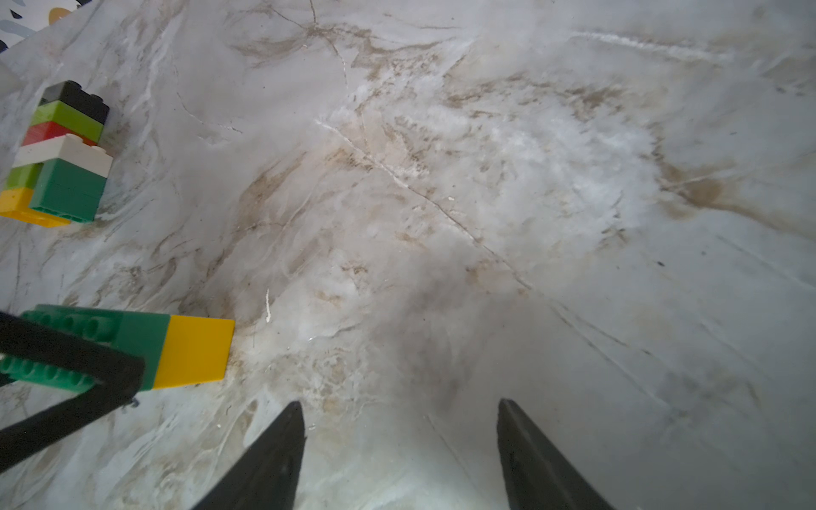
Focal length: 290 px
Prompt: Checking alignment with the yellow brick @ <199, 338>: does the arm go left or right?
Response: left

Prompt: Checking alignment with the green brick @ <69, 114>: does the arm go left or right?
Response: left

Prompt: Along the approach direction, how far is the green brick @ <69, 114> past the fingertips?
Response: 0.212 m

Prompt: How far is the green brick @ <69, 114> from the tool's pointing line, up or down, in the wrist camera image?
Response: up: 0.078 m

Prompt: How far does the yellow brick @ <199, 338> lie from the point of view of this shot?
Response: 0.150 m

